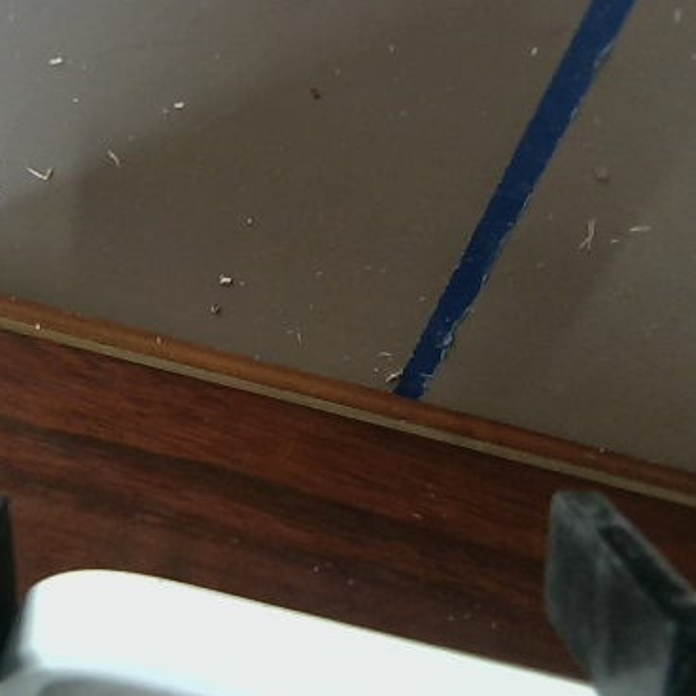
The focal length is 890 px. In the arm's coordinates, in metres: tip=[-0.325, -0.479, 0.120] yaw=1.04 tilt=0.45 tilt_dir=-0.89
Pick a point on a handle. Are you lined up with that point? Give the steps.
Handle: at (299, 668)
Spot straight below the gripper: (335, 175)
Offset right in the image ≈ 0.006 m (as if seen from straight overhead; perspective puts the point's pixel left of the landing spot)
Offset up in the image ≈ -0.016 m
Image right, in the arm's axes = (cos(yaw), sin(yaw)) = (cos(1.04), sin(1.04)) = (0.506, 0.862)
Image up, in the arm's axes = (-sin(yaw), cos(yaw)) = (-0.862, 0.506)
Move = offset right × image right + offset up × image up = 0.006 × (0.506, 0.862) + (-0.016) × (-0.862, 0.506) = (0.017, -0.003) m
Goal = tip + move = (-0.325, -0.479) + (0.017, -0.003) = (-0.308, -0.482) m
Distance to move = √(0.017² + (-0.003)²) = 0.017 m
Lined up (within 0.02 m)? 0.017 < 0.02, so yes
